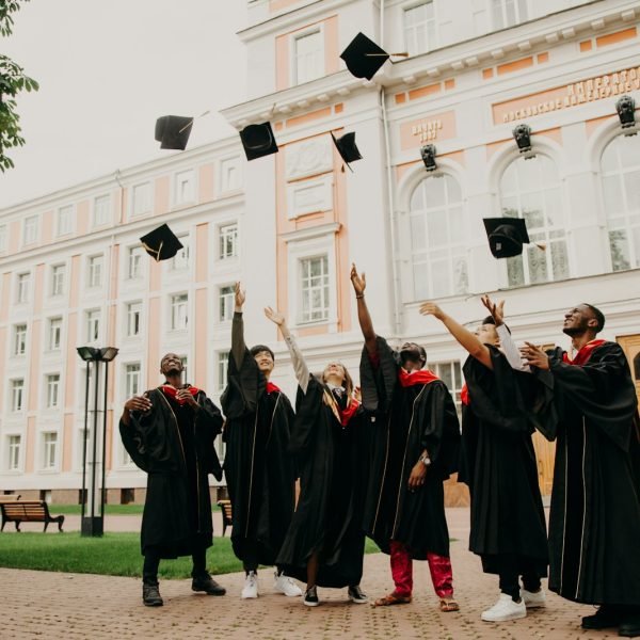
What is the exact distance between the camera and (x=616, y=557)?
4742 millimetres

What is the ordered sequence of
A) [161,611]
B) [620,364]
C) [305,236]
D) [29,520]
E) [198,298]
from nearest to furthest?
[620,364] → [161,611] → [29,520] → [305,236] → [198,298]

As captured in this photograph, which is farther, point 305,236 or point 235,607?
point 305,236

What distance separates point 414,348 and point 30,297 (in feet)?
121

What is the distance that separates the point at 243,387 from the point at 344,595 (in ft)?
7.22

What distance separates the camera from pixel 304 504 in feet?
20.3

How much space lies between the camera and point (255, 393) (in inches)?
267

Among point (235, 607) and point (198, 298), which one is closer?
point (235, 607)

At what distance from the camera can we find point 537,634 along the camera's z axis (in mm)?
4848

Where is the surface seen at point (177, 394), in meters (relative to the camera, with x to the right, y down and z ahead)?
(-1.40, 0.73, 6.98)

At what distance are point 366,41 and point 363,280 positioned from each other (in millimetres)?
7042

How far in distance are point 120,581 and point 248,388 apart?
116 inches

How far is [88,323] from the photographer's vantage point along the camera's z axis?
37000mm

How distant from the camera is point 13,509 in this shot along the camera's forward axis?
1692 centimetres

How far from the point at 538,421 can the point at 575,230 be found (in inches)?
590

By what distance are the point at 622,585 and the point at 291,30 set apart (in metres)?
23.1

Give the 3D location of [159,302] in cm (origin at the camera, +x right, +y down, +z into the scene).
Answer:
(-787, -86, 3484)

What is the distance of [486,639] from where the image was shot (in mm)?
4680

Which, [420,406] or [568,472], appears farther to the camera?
[420,406]

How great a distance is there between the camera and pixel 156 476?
662 cm

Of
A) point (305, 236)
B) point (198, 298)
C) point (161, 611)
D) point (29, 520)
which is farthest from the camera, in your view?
point (198, 298)

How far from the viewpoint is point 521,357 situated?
5469 mm

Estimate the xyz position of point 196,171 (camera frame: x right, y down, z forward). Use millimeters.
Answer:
(-6091, -7356, 35125)
